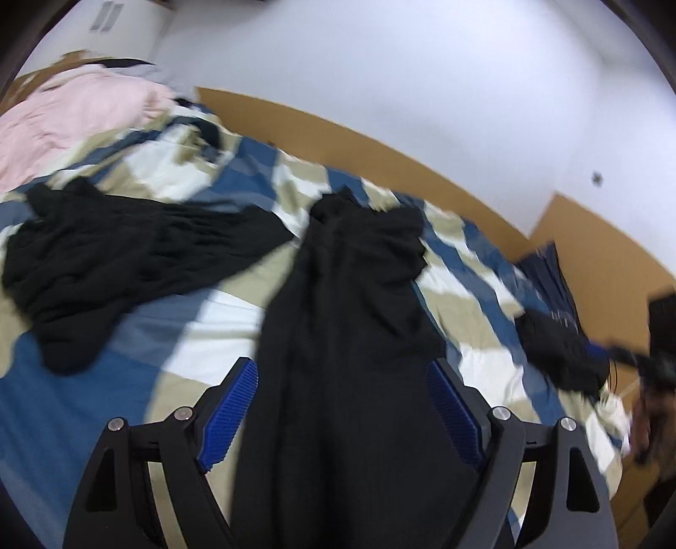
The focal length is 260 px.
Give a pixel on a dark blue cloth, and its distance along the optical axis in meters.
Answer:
[549, 270], 0.925 meters

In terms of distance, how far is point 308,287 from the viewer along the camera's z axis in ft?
1.041

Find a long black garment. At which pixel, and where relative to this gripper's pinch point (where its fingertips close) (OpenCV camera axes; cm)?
(351,296), offset (1.6, -2.5, 20.7)

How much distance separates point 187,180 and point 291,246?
23.5 cm

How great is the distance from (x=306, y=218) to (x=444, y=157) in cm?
82.2

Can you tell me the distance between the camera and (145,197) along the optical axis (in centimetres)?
31.0

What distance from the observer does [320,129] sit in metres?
0.890

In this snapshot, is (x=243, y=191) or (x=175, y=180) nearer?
(x=175, y=180)

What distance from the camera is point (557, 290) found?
85.3 centimetres

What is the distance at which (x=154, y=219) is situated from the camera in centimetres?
24.2

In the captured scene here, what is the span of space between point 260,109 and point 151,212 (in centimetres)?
84.5

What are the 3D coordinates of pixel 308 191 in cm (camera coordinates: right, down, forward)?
(-8.2, -26.0, 66.0)

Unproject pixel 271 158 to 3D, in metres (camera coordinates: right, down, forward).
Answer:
(-0.213, -0.413, 0.729)

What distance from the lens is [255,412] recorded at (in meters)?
0.172

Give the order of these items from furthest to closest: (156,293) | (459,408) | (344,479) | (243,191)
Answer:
(243,191) > (156,293) > (344,479) > (459,408)

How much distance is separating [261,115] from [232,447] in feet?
3.569

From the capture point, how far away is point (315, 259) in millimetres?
346

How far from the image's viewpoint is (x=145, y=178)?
31.9cm

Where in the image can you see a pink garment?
(76, 118)

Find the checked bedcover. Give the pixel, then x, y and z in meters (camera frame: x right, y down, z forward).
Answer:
(220,325), at (-0.110, 0.034, 0.222)

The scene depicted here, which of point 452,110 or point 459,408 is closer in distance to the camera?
point 459,408
